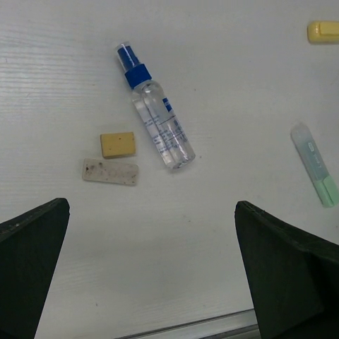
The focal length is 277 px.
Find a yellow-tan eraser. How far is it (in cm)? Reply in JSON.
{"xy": [118, 145], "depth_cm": 27.2}
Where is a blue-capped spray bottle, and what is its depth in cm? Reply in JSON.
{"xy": [157, 120], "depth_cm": 26.7}
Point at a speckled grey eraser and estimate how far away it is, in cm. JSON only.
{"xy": [111, 171], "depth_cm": 27.3}
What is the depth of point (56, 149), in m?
0.264
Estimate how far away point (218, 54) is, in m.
0.310
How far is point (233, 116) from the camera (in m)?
0.321
